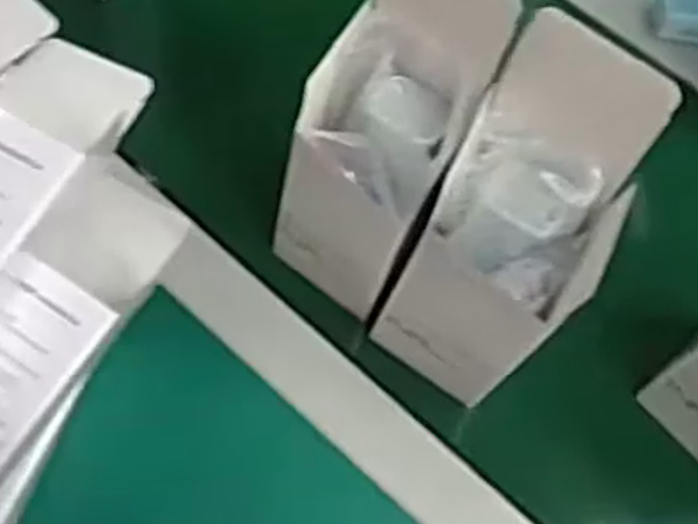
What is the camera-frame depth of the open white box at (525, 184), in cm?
51.4
